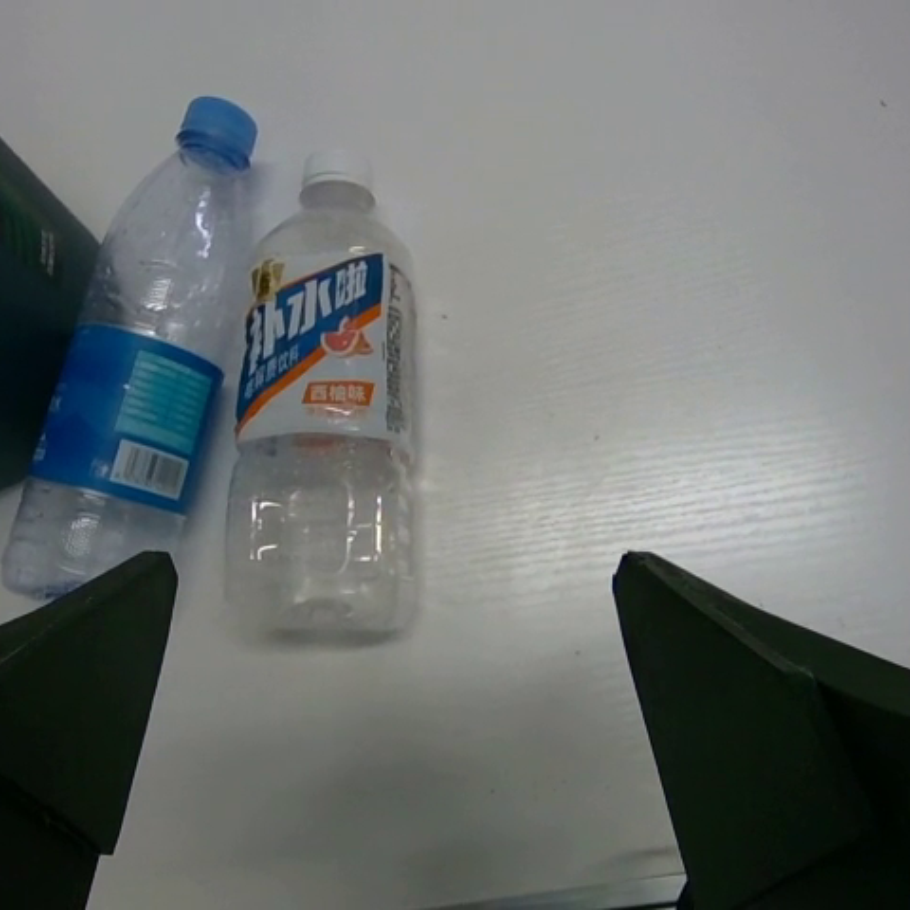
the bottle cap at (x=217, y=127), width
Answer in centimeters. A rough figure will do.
About 3 cm.
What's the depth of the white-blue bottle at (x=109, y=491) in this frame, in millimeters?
About 278 mm.
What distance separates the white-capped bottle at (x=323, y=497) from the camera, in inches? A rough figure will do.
About 10 in.
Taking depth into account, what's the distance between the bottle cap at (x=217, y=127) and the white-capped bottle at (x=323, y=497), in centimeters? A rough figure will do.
About 17 cm.
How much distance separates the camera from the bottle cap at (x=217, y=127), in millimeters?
About 319 mm.
